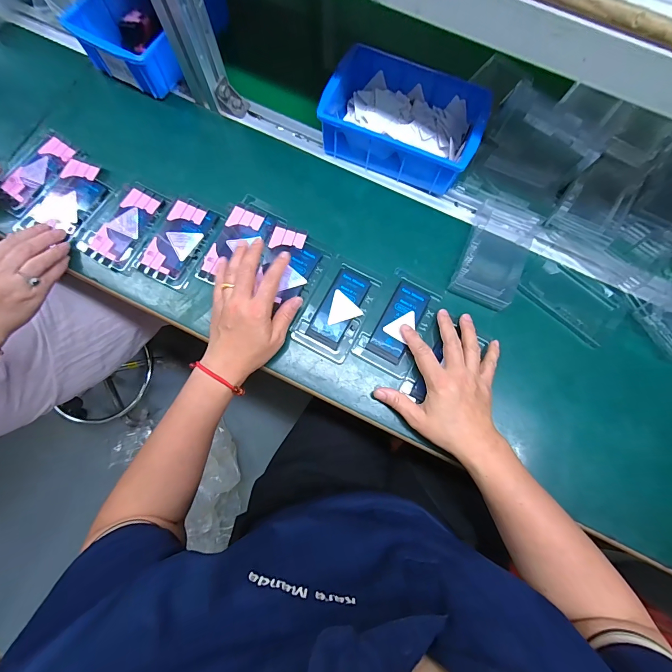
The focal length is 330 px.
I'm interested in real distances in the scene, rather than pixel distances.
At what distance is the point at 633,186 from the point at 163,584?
638mm

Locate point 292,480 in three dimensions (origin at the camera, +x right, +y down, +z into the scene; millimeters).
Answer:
(-64, 216, 495)

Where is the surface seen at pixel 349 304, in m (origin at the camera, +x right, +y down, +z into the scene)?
(0.018, -0.040, 0.419)

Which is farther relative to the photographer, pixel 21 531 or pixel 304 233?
pixel 21 531

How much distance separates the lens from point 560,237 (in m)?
0.445

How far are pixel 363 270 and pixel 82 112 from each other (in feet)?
1.544

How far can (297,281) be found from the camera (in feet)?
1.392

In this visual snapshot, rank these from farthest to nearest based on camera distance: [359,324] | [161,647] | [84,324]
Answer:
1. [84,324]
2. [359,324]
3. [161,647]

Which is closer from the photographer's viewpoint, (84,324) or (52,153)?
(52,153)

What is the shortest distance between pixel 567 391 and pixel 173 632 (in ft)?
1.475

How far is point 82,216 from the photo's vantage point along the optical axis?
439mm

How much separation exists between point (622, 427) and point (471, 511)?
0.217m

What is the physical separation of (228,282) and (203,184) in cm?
18.1

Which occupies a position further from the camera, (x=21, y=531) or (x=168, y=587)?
(x=21, y=531)

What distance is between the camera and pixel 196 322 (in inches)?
16.64

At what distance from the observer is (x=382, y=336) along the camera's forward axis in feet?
1.358

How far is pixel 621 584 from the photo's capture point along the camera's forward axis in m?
0.319

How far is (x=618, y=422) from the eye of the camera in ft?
1.352

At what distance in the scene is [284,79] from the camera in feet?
2.034

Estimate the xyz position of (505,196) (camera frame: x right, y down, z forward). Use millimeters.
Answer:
(223, -184, 437)

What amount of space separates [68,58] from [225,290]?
47.9 cm

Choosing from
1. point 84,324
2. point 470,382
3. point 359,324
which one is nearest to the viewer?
point 470,382

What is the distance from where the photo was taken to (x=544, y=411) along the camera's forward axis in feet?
1.332
